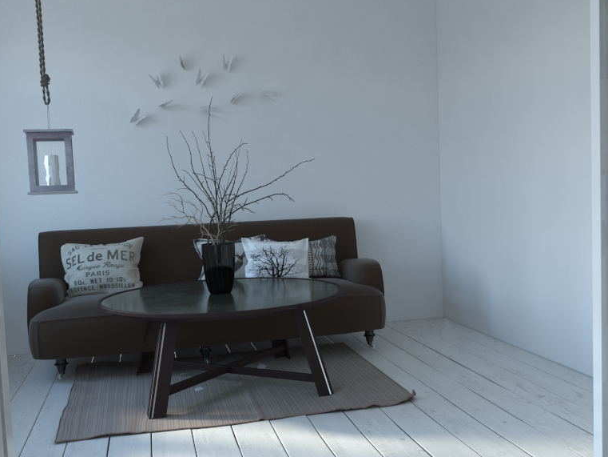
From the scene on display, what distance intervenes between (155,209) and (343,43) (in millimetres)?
1834

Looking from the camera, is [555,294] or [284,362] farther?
[284,362]

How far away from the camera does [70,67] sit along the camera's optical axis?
4858mm

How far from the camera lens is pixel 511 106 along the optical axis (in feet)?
14.3

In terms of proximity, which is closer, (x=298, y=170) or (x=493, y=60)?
(x=493, y=60)

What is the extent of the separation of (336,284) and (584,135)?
5.05 ft

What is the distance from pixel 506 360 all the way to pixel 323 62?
2524 mm

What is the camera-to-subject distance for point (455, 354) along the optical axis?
428 cm

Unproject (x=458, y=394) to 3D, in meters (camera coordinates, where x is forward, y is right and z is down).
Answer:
(3.48, 0.77, 0.82)

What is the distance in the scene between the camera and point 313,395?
356 centimetres

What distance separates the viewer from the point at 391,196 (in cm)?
540

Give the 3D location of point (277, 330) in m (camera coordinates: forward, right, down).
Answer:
(4.24, -0.16, 0.61)

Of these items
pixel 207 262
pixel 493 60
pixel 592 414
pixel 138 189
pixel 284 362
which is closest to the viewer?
pixel 592 414

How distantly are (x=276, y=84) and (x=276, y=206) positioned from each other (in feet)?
2.88

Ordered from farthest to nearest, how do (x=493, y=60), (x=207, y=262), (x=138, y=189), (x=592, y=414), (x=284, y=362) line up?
(x=138, y=189), (x=493, y=60), (x=284, y=362), (x=207, y=262), (x=592, y=414)

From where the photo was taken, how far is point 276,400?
138 inches

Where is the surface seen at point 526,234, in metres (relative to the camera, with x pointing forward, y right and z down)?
(4.26, 1.35, 0.03)

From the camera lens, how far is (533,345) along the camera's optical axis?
167 inches

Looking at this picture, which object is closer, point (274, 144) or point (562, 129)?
point (562, 129)

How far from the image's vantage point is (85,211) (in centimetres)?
492

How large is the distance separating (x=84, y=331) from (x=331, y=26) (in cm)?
280

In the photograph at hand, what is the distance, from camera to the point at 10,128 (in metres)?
4.79

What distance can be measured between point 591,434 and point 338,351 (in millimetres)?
1921
